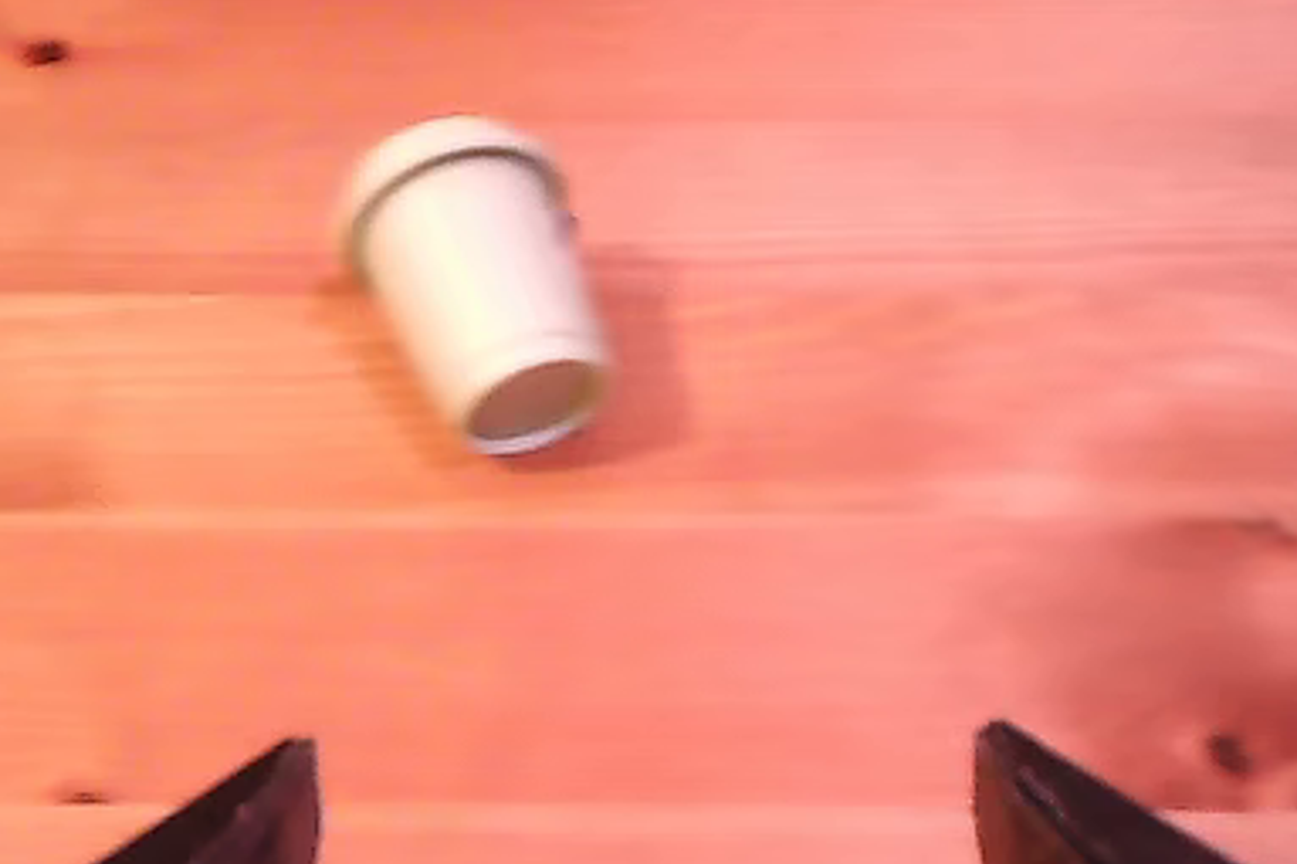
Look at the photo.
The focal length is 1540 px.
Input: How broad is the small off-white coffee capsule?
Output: To grasp the small off-white coffee capsule, the gripper must open about 2.9 cm.
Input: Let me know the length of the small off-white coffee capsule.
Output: In the real world, the longest dimension of the small off-white coffee capsule is about 5.0 cm.
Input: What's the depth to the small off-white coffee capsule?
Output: The distance from the camera to the small off-white coffee capsule comes out to 21.6 cm.
